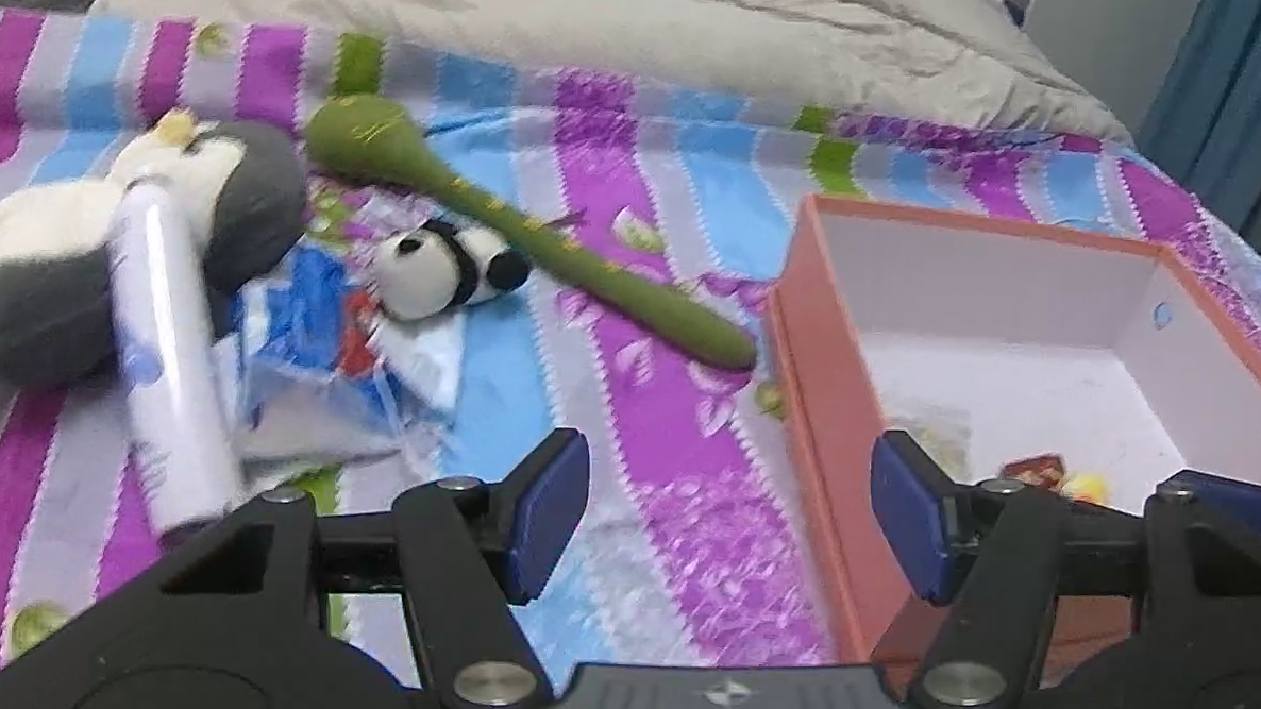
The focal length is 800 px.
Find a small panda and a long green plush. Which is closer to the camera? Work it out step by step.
Small panda: at (435, 269), depth ≈ 50.3 cm
Long green plush: at (364, 139), depth ≈ 61.7 cm
Depths: 50.3 < 61.7
Answer: small panda
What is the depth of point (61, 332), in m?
0.336
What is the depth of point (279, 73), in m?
0.645
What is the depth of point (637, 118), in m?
0.735
